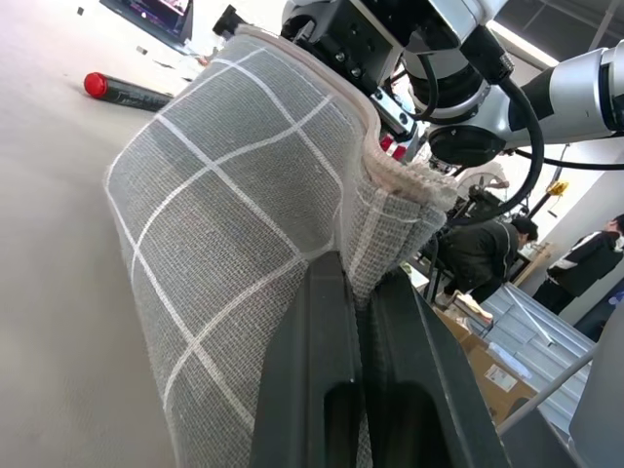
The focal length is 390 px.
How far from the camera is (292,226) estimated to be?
0.351ft

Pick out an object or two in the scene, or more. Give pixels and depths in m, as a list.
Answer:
- grey plaid pouch [235,195]: 0.112 m

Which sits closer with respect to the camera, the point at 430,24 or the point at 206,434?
the point at 206,434

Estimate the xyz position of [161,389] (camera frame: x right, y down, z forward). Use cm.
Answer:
(-3.7, 3.8, 9.4)

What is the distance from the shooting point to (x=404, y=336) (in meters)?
0.06

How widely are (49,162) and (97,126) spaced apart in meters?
0.08

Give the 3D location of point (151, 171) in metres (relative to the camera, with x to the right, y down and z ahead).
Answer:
(-0.054, -0.022, 0.129)

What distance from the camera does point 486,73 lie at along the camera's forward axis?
0.17 meters

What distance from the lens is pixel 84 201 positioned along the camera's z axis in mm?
160

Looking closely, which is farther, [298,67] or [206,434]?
[298,67]

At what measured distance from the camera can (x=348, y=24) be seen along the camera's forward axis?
0.577ft

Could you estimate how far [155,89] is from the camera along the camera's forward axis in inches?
17.25

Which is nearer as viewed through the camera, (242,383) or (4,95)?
(242,383)

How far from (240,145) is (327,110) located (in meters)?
0.03

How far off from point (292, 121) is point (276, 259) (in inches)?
2.03

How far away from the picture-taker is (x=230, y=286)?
0.10 metres

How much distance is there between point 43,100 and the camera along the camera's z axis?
230 millimetres
